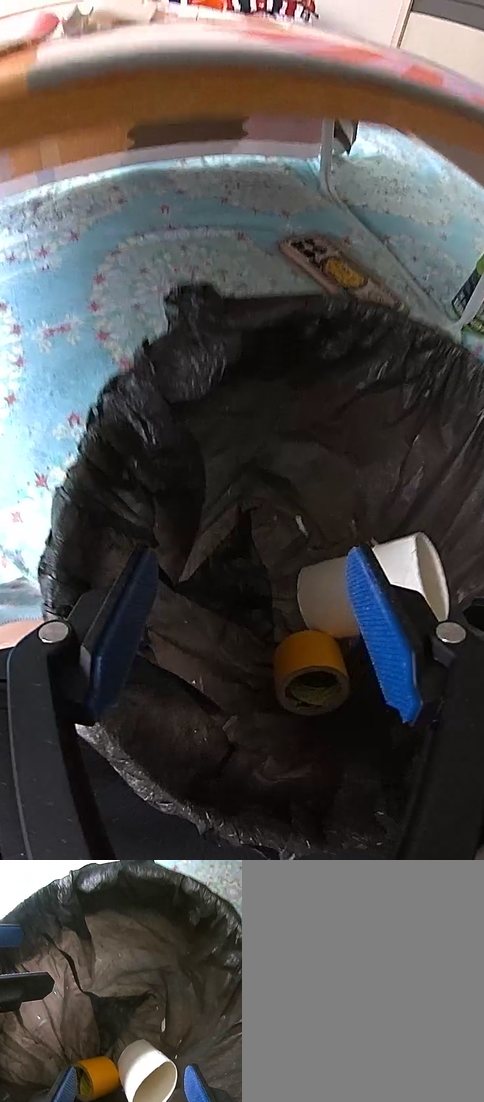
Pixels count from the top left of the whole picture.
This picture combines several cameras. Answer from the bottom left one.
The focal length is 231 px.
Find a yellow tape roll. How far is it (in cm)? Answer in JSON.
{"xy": [98, 1076], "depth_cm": 24.0}
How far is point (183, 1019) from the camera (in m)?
0.240
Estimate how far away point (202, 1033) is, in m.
0.190
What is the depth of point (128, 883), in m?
0.148
